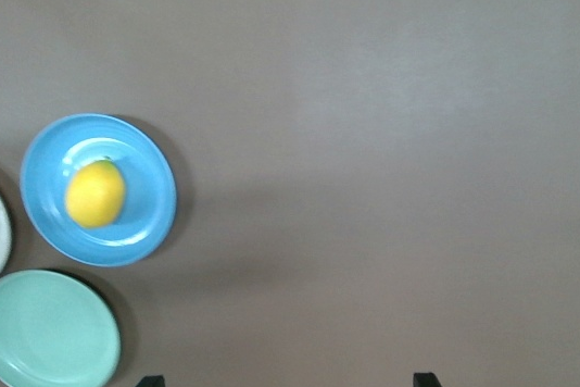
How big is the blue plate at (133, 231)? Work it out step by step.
Physical size ~ 20.1 cm
Edges: (36, 138), (161, 242)
Apparent size = sqrt((161 - 36)**2 + (242 - 138)**2) = 163 px
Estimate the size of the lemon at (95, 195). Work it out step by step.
Physical size ~ 7.9 cm
Edges: (72, 219), (119, 172)
Apparent size = sqrt((119 - 72)**2 + (219 - 172)**2) = 66 px
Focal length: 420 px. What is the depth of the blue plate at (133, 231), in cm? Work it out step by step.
Distance = focal length * physical size / apparent size = 420 * 20.1 / 163 = 51.8 cm
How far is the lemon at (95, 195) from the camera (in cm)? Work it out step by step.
Distance = focal length * physical size / apparent size = 420 * 7.9 / 66 = 50.3 cm
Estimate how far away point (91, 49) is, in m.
0.52
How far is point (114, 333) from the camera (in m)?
0.58
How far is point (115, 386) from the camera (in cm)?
62.0
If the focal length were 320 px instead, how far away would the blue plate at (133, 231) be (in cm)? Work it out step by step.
Distance = focal length * physical size / apparent size = 320 * 20.1 / 163 = 39.5 cm
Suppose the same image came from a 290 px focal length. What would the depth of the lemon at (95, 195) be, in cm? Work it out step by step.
Distance = focal length * physical size / apparent size = 290 * 7.9 / 66 = 34.7 cm
